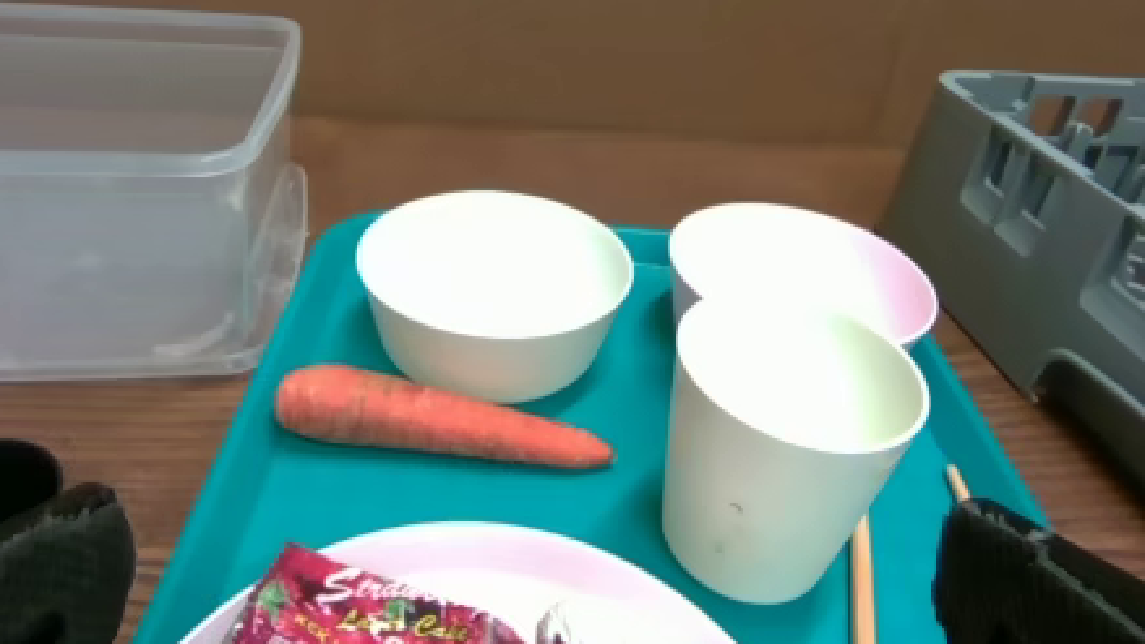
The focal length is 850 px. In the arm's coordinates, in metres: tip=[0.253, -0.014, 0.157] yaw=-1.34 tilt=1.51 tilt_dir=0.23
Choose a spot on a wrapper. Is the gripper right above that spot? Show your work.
Wrapper: pixel (405, 624)
Going straight down, the gripper lands: below the picture
Gap right in the picture ~ -0.022 m
Gap up in the picture ~ 0.088 m
Picture right, in the arm's axes = (cos(yaw), sin(yaw)) = (cos(-1.34), sin(-1.34)) = (0.229, -0.973)
Picture up, in the arm's axes = (-sin(yaw), cos(yaw)) = (0.973, 0.229)
Move = gap right * picture right + gap up * picture up = -0.022 * (0.229, -0.973) + 0.088 * (0.973, 0.229) = (0.081, 0.042) m
New position = tip + move = (0.253, -0.014) + (0.081, 0.042) = (0.334, 0.028) m
Distance to move = sqrt(0.081**2 + 0.042**2) = 0.091 m
Lined up (within 0.02 m)? 0.091 >= 0.02, so no
